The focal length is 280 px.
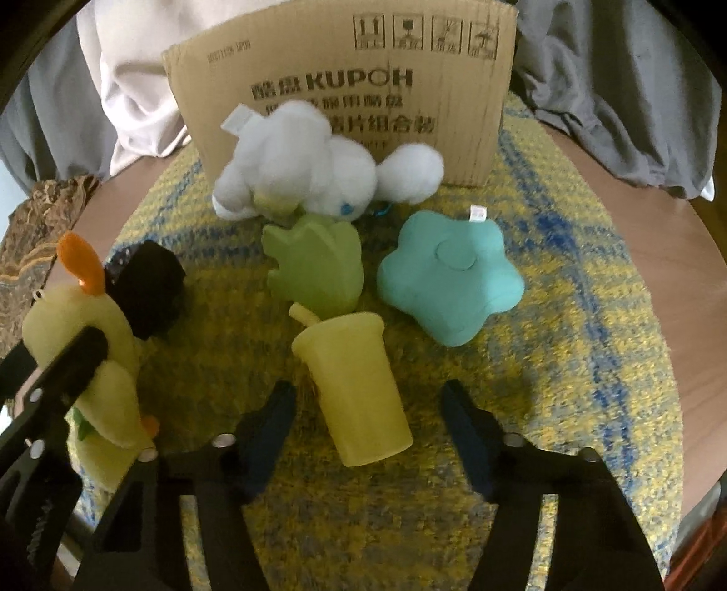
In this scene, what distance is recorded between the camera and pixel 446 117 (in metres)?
0.145

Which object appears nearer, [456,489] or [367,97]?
[456,489]

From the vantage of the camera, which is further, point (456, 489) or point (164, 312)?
point (164, 312)

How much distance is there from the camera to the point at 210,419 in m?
0.126

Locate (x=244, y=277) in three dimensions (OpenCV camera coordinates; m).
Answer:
(-0.081, -0.023, 0.169)

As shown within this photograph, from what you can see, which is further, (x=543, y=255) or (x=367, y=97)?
(x=543, y=255)

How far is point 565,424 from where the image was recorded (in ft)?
0.365

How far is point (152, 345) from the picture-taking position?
14.9cm

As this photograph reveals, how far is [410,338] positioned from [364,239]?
0.241 feet

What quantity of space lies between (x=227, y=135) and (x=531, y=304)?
0.239 m

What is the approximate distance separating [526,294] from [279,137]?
6.25 inches

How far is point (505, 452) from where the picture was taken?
2.59 inches

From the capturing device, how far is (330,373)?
0.104 meters

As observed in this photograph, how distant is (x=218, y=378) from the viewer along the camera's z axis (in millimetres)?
137

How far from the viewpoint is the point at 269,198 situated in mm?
126

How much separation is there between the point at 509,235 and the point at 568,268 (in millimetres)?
49

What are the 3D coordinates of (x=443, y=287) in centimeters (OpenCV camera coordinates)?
(3.5, -1.2, 12.9)

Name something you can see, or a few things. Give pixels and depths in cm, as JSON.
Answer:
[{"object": "yellow toy cup", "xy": [359, 387], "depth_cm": 10.2}, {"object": "teal star plush", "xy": [450, 277], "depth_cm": 13.1}, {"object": "green leaf plush", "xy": [318, 268], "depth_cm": 12.2}, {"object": "cardboard box", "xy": [345, 82], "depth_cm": 12.9}, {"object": "white plush", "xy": [309, 168], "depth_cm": 11.8}]
